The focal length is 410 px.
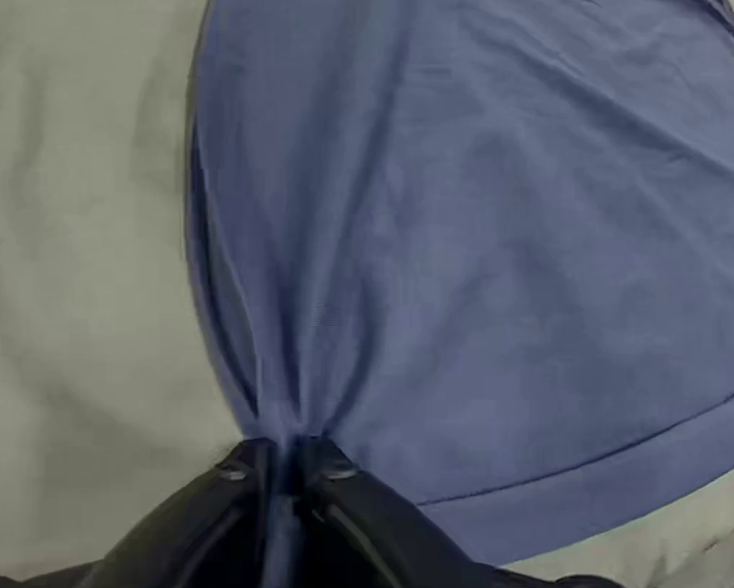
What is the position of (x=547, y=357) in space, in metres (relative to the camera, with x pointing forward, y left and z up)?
(0.154, -0.072, -0.025)

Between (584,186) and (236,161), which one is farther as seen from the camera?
(584,186)

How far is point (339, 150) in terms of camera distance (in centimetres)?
12.7

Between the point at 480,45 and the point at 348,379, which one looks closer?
the point at 348,379

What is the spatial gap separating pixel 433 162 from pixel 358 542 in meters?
0.120

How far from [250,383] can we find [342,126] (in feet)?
0.284

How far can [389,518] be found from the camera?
78 millimetres

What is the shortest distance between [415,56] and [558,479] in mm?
176

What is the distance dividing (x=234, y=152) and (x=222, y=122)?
0.040 ft

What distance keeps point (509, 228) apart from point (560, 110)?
6.7cm

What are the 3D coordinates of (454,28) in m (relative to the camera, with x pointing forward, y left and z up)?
(0.149, -0.042, 0.109)

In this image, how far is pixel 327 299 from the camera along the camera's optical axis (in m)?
0.122

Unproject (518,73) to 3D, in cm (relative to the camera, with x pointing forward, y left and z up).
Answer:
(15.8, -7.1, 9.3)

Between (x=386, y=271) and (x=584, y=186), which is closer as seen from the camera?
(x=386, y=271)

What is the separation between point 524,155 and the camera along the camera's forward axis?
0.153 meters

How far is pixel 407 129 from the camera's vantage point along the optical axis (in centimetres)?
14.0

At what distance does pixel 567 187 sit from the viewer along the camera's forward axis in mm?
159

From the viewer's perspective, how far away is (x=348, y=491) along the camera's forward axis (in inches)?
3.17

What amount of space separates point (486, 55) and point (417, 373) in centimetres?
13.2

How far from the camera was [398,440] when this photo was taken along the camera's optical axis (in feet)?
0.428

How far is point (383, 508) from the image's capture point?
3.13 inches
